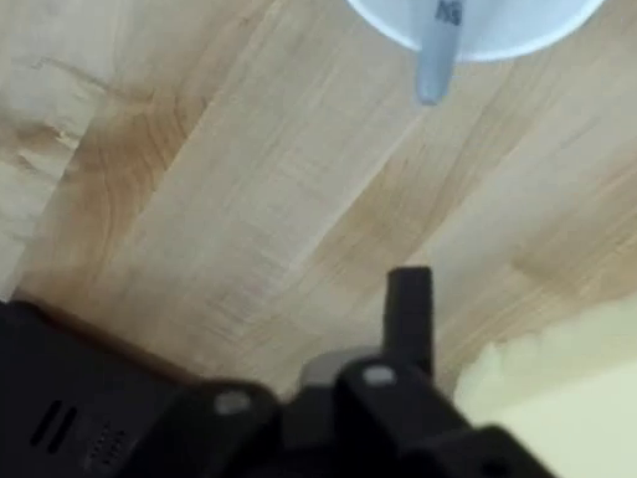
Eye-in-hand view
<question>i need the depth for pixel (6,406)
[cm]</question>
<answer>Roughly 51.0 cm from the viewpoint.</answer>
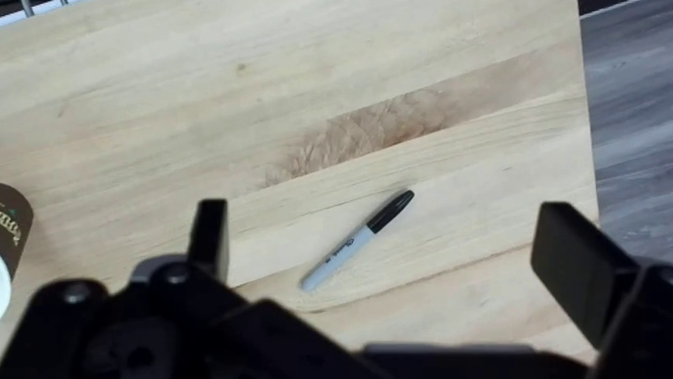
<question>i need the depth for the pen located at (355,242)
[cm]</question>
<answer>Roughly 53.0 cm from the viewpoint.</answer>
